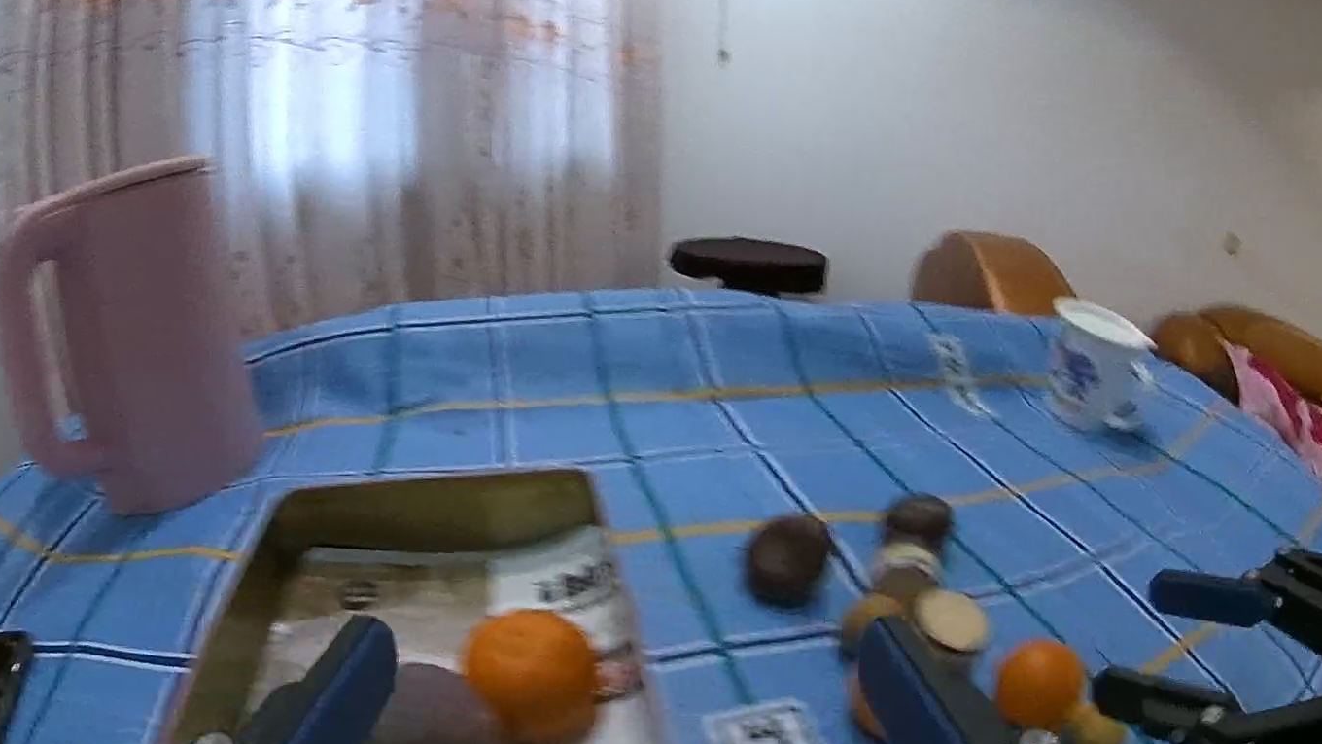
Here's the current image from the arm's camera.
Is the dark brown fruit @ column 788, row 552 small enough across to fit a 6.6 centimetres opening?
Yes.
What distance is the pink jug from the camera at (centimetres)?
24.1 centimetres.
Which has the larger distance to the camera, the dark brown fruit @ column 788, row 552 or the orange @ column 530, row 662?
The dark brown fruit.
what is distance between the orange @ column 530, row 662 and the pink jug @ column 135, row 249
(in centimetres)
31.8 centimetres.
